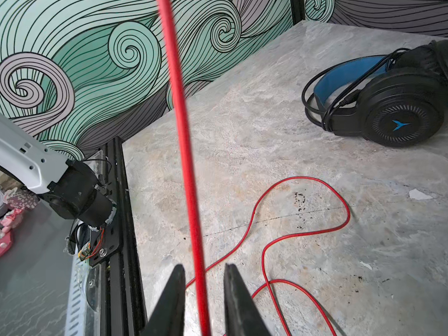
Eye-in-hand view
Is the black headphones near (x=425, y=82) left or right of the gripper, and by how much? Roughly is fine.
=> Right: 27 cm
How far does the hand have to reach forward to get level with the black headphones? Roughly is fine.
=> 20 cm
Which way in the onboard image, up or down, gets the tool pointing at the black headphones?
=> Up
